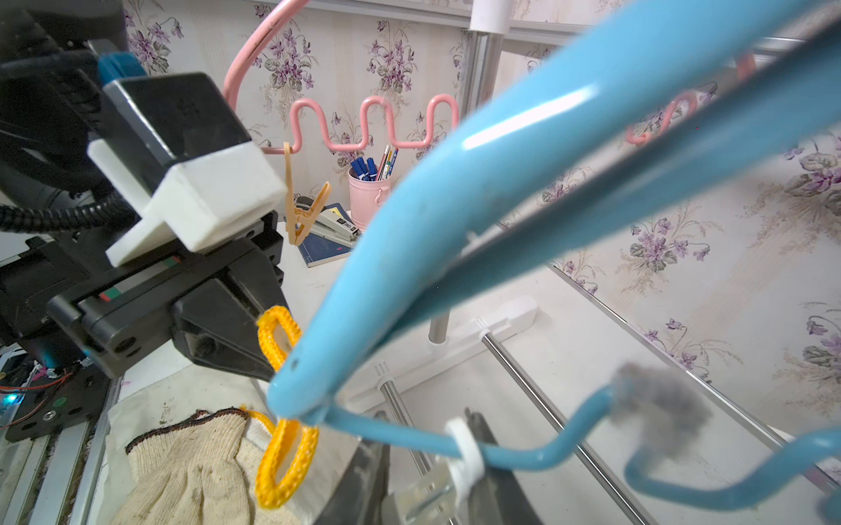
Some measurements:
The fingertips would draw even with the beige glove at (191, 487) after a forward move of 0.084 m.
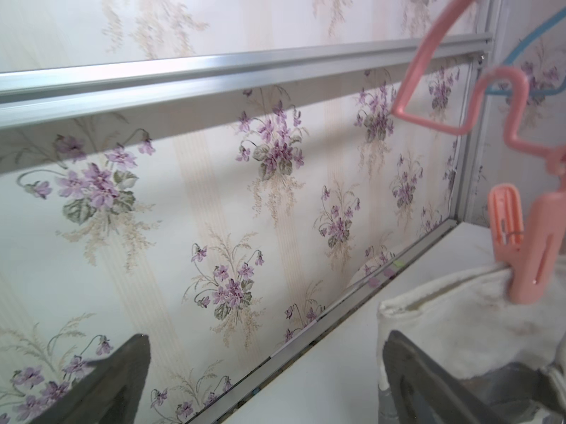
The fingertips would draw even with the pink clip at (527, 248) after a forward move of 0.034 m.
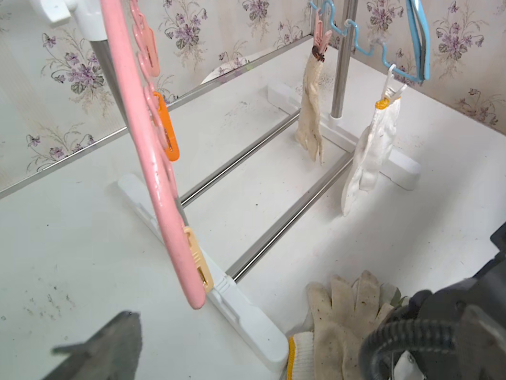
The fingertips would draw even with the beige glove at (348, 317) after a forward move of 0.230 m.
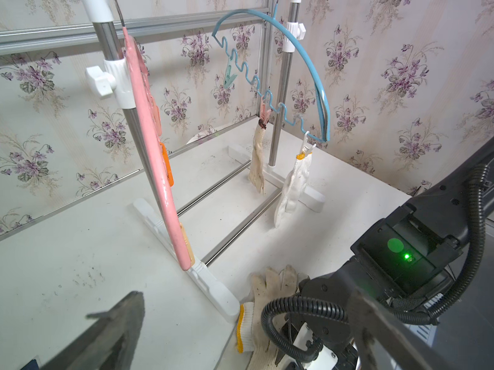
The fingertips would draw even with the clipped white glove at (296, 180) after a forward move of 0.403 m.
